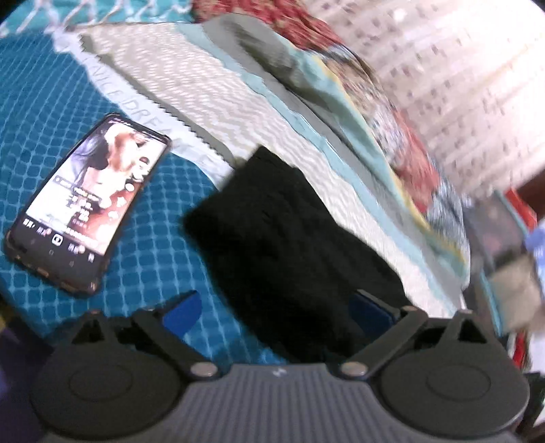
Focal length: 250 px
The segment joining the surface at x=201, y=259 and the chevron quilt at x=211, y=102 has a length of twenty-four centimetres.
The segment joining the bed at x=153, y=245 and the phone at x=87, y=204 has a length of six centimetres.
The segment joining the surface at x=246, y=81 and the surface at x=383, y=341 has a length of fifty-two centimetres.
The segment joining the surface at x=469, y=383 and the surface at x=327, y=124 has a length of sixty-nine centimetres.
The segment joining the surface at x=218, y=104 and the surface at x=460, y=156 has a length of one hundred fifty-one centimetres.
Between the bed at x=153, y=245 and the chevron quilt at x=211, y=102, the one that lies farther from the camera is the chevron quilt.
